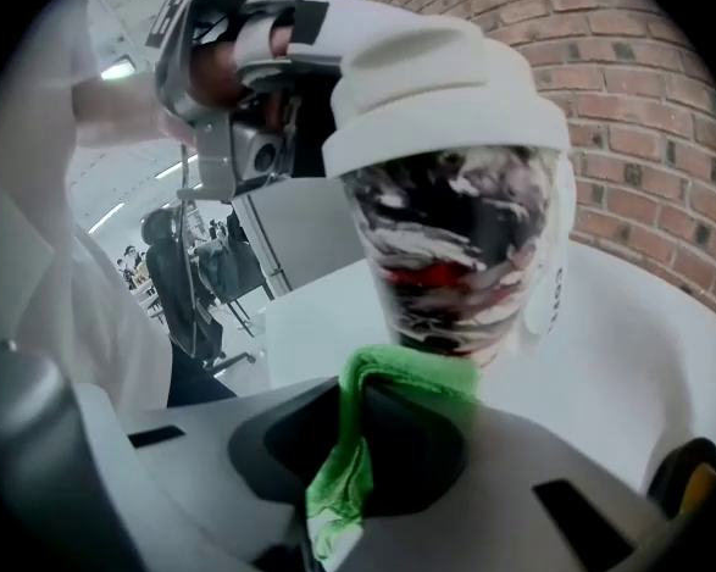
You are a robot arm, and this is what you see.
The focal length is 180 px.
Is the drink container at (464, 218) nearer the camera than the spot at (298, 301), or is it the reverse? The drink container at (464, 218).
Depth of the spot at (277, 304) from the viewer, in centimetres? 33.0 centimeters.
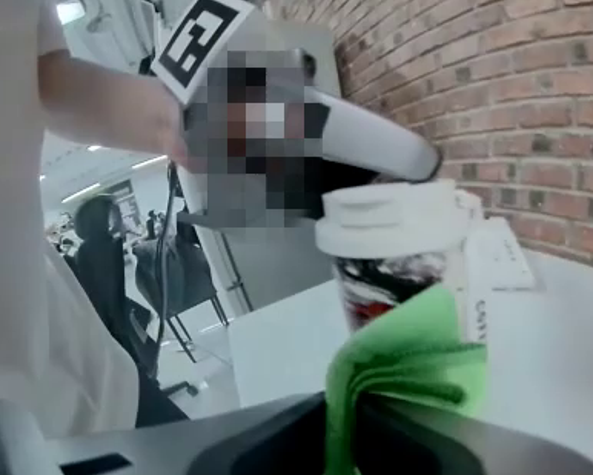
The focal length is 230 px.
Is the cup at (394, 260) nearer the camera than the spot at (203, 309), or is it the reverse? The cup at (394, 260).
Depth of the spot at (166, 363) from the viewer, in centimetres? 153.4 centimeters.
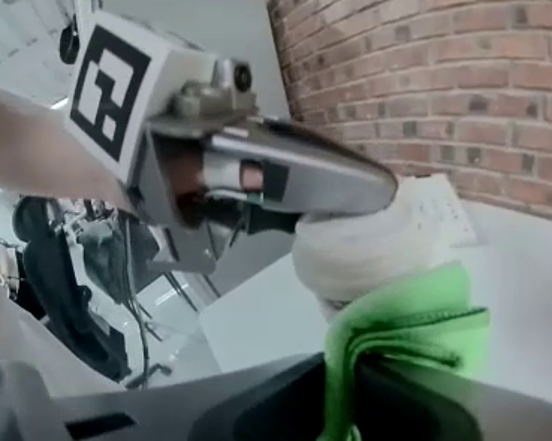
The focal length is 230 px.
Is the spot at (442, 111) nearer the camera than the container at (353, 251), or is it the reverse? The container at (353, 251).
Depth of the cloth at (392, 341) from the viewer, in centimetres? 8.3 centimeters.
